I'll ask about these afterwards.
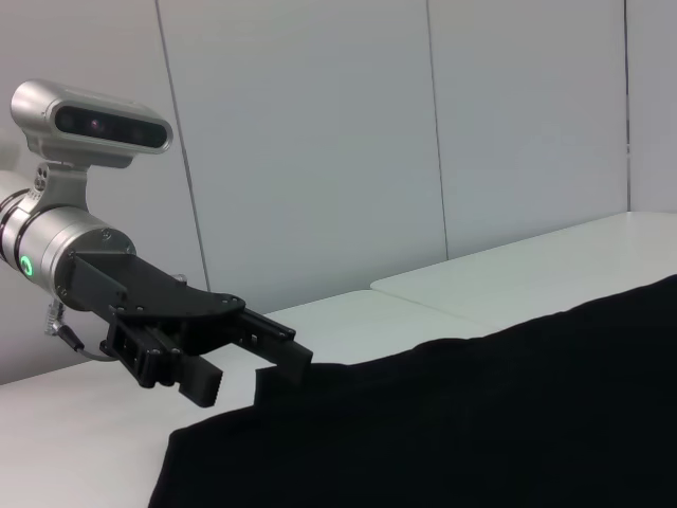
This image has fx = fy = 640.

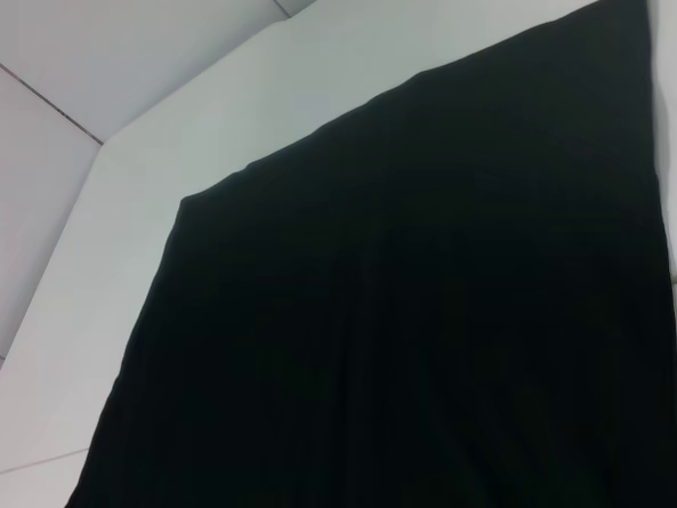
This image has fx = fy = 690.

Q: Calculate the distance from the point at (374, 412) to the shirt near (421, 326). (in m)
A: 0.063m.
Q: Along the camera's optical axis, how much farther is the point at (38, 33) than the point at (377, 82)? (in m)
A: 0.343m.
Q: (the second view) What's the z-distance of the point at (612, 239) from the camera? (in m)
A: 0.391m.
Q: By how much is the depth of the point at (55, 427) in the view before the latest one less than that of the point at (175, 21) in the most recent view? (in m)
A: 0.419m.
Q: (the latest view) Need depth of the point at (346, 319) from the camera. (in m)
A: 0.504m.
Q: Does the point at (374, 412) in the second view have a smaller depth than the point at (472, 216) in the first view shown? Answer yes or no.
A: Yes.
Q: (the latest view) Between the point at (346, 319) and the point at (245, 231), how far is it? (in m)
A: 0.214m.
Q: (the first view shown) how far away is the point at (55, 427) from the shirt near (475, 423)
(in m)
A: 0.378m.
